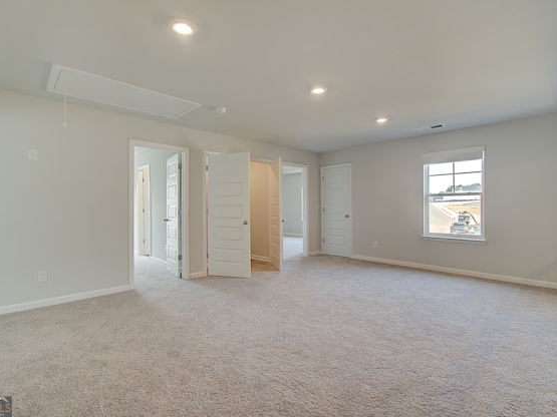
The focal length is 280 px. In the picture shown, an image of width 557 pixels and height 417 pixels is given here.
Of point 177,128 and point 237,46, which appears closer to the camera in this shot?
point 237,46

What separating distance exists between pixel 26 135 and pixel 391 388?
4339 mm

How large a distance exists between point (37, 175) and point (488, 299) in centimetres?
566

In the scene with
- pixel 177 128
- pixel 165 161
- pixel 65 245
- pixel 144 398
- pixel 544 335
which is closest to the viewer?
pixel 144 398

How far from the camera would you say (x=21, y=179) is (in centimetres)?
309

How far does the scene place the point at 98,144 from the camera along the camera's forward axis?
3.61 metres

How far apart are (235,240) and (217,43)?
10.1ft

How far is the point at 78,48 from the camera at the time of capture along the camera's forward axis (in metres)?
2.23

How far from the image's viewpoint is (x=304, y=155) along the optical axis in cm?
665

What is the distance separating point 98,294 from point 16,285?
843mm

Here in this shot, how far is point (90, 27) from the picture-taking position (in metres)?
1.98

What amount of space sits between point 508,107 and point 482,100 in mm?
608

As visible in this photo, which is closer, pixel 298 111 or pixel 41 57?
pixel 41 57

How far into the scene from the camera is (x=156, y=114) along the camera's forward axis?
12.5ft

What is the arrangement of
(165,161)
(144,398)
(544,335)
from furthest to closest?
(165,161), (544,335), (144,398)

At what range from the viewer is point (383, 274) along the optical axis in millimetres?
4870

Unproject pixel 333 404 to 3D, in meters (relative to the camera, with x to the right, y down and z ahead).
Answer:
(0.33, 1.17, 1.67)

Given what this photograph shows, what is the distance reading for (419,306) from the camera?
331 centimetres

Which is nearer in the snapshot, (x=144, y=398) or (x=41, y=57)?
(x=144, y=398)

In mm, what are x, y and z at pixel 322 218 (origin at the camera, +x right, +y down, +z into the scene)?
(1078, 233, 6885)

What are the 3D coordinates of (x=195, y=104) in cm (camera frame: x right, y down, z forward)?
(-105, -131, 348)

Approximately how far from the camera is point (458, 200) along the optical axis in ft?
16.3

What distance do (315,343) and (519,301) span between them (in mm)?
2826
